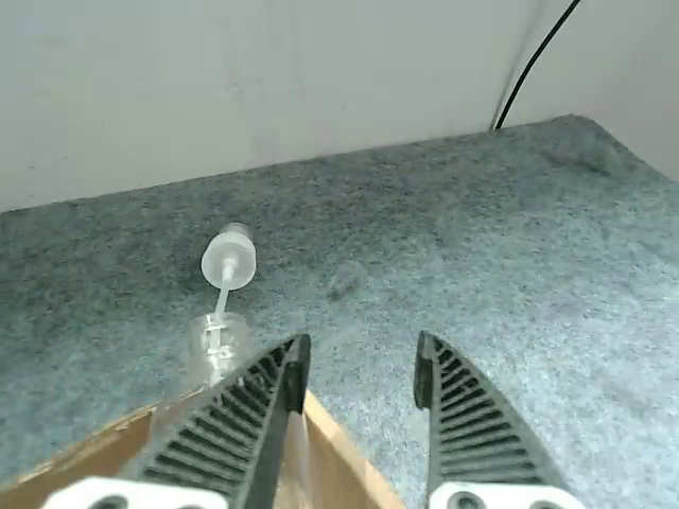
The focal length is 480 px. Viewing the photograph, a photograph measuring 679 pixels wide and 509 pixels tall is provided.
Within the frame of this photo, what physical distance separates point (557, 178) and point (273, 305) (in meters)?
0.212

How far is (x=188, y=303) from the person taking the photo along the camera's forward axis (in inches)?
8.70

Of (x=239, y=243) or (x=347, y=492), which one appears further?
(x=239, y=243)

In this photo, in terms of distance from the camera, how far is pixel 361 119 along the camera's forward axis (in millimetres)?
322

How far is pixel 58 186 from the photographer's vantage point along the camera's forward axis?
0.267 m

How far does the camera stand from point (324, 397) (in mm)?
190

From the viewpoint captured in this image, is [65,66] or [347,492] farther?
[65,66]

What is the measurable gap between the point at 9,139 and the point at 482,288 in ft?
0.821

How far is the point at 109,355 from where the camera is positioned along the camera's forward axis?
0.648 ft

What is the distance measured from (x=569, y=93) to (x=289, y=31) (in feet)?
0.801

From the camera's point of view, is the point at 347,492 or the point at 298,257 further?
the point at 298,257

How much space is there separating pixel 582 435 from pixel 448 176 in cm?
18.1

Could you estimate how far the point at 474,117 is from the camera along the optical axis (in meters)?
0.363

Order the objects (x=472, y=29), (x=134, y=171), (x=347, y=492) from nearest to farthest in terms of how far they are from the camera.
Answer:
(x=347, y=492) → (x=134, y=171) → (x=472, y=29)

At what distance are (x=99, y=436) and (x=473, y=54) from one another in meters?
0.310

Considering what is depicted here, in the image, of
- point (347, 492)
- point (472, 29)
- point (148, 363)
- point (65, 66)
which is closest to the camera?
point (347, 492)

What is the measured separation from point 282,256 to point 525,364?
0.128 meters

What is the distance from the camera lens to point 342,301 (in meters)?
0.227

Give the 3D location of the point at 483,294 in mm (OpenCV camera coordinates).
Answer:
(65, 19, 236)

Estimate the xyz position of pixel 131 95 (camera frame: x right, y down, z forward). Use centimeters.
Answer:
(-11.6, -8.4, 25.3)

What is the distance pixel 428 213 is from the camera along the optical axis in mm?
284

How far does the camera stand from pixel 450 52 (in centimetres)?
31.8

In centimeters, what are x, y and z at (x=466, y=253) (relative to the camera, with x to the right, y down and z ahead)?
(6.2, -0.1, 25.8)
